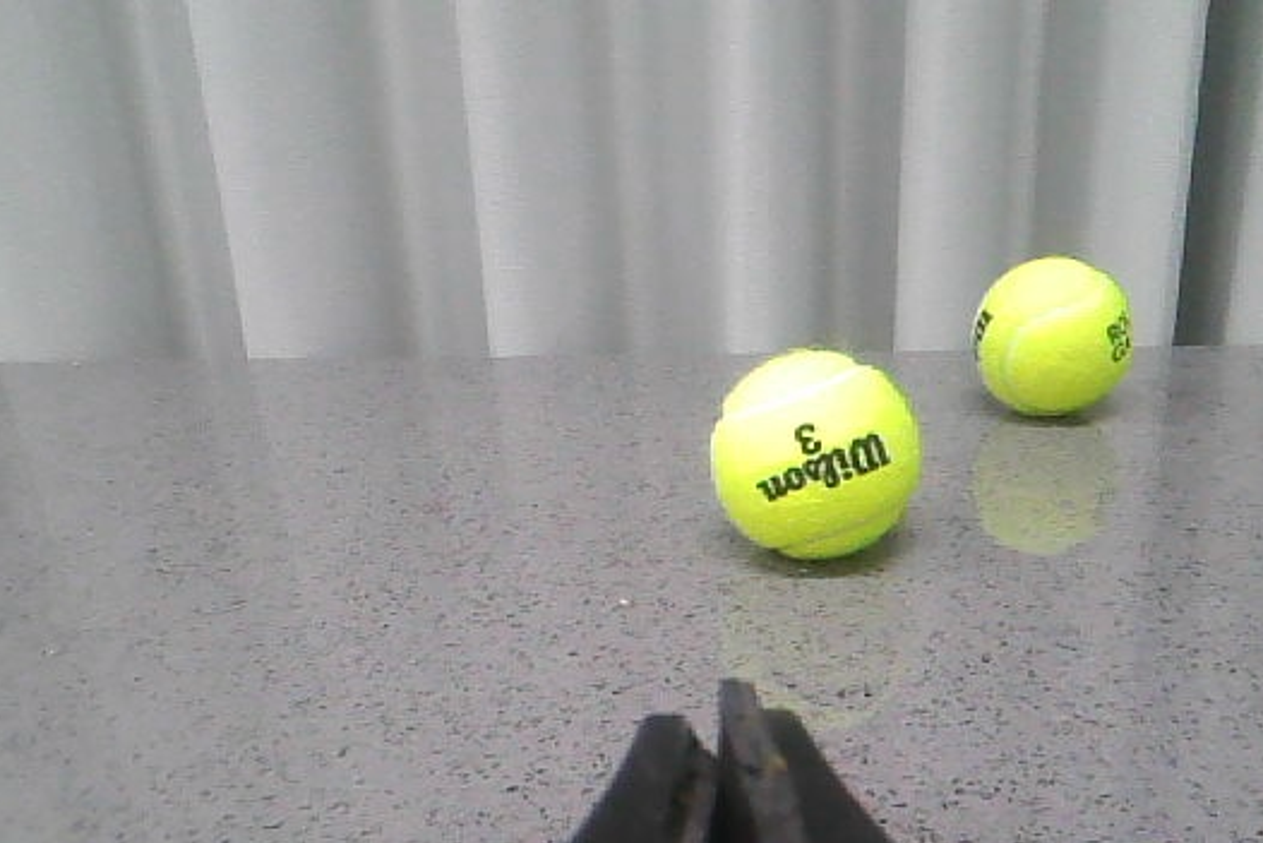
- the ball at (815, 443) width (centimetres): 6.9
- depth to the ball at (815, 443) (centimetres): 37.4
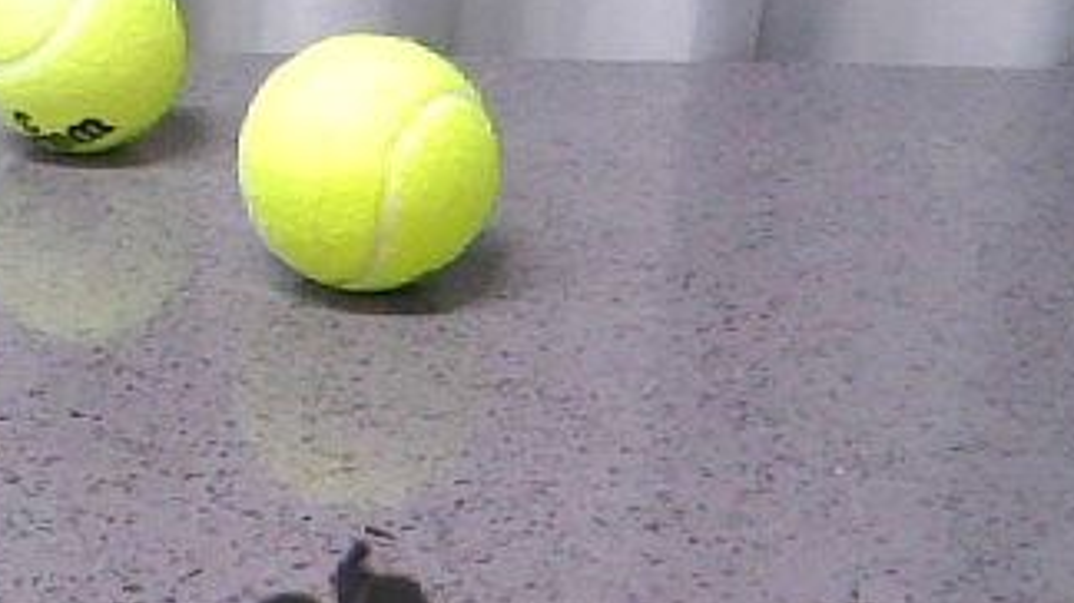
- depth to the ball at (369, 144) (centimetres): 39.5
